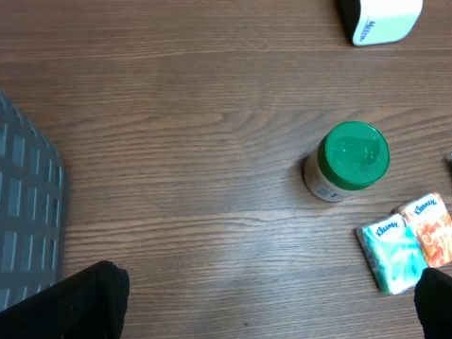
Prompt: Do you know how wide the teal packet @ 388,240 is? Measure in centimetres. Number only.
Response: 5.5

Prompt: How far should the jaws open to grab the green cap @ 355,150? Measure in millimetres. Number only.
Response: 69

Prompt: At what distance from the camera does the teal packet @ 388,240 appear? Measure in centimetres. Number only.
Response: 32.8

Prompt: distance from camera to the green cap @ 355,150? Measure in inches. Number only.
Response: 11.5

